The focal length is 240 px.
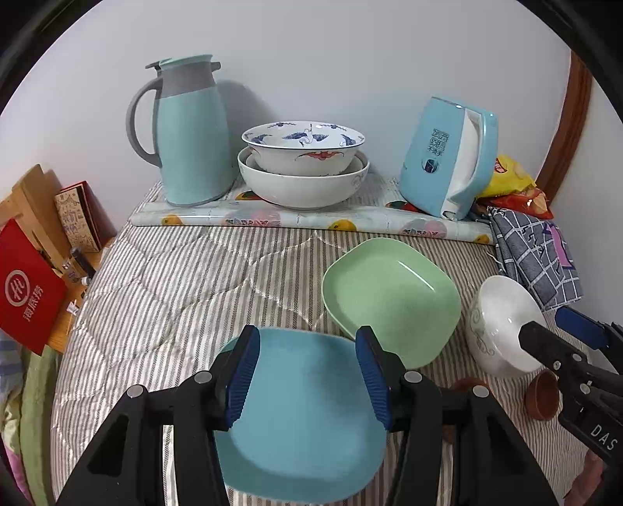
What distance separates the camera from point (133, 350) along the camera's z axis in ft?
0.654

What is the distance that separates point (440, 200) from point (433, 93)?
0.229 meters

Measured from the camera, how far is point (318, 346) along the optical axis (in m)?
0.199

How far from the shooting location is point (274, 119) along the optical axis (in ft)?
1.226

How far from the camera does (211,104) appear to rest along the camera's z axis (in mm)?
262

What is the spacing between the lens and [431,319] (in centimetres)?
24.8

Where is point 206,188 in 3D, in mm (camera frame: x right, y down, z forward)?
(-160, -129, 338)

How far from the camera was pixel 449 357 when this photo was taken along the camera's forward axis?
0.218 m

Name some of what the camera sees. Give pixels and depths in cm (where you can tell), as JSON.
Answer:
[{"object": "rolled floral mat", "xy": [312, 222], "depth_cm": 31.5}, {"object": "red bag", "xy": [27, 292]}, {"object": "blue kettle", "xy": [448, 164], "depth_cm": 29.1}, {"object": "blue thermos jug", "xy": [187, 132], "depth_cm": 26.3}, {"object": "striped quilt", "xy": [164, 296], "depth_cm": 24.7}, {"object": "blue plate", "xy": [304, 420], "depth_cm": 17.0}]

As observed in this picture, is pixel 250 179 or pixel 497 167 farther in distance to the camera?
pixel 497 167

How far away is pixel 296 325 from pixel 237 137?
0.370 m

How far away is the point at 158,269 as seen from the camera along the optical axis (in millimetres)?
270

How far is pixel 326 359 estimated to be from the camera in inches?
7.70

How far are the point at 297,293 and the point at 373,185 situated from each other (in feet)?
0.913

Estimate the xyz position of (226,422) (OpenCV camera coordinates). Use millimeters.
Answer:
(-27, 49, 63)

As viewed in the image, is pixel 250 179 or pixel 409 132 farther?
pixel 409 132

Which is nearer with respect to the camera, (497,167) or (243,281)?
(243,281)

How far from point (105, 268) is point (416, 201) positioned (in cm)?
51.1
